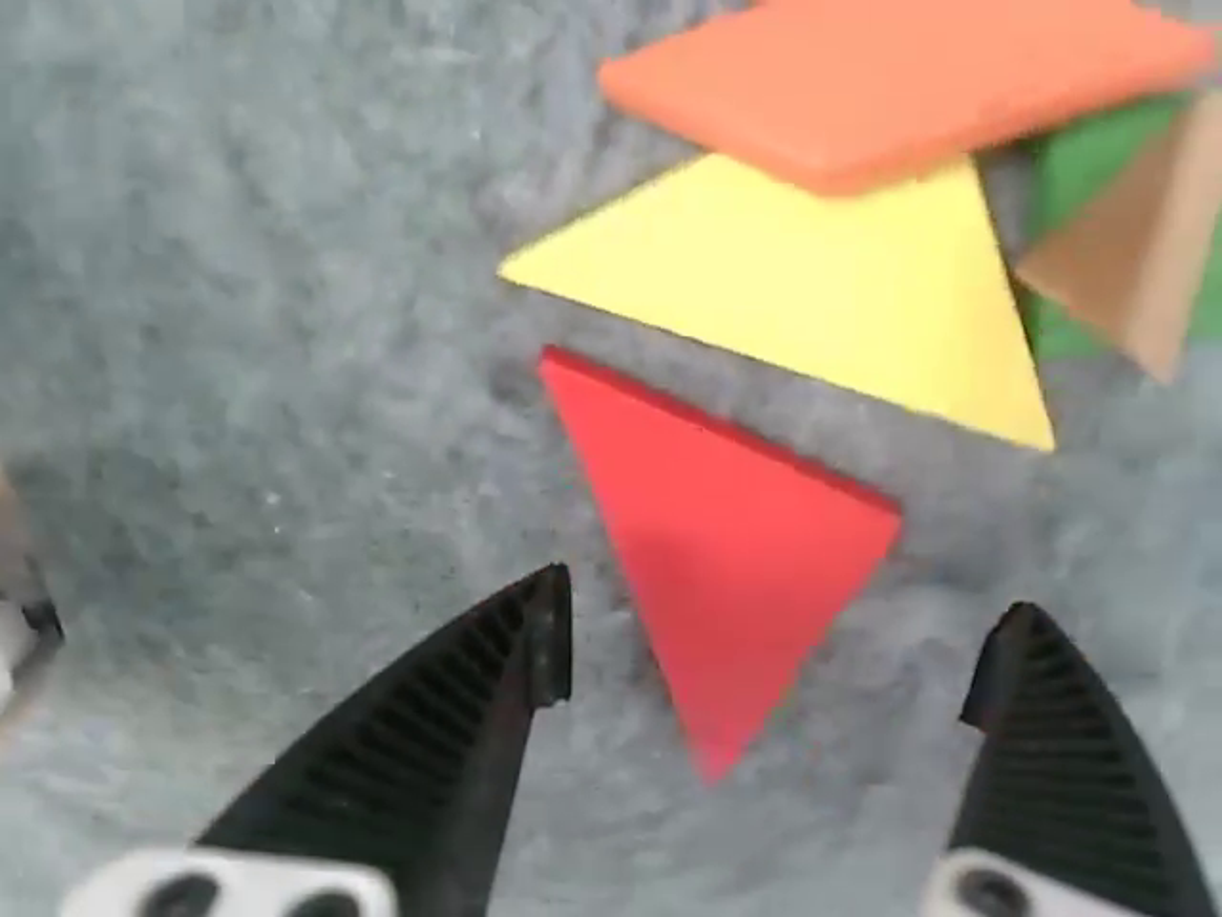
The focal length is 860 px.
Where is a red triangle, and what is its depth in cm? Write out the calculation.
Position in the image: (745, 543)
Edge pixels: (623, 567), (842, 479)
Size in pixels = sqrt((842 - 623)^2 + (567 - 479)^2) = 236 px
Physical size: about 4.3 cm
Distance from the camera = focal length * physical size / size in pixels = 860 * 4.3 / 236 = 15.7 cm
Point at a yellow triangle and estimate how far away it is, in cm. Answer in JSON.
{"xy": [875, 295], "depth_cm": 14.0}
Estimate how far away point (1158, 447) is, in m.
0.16
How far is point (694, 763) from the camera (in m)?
0.20
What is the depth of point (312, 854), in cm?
7.7
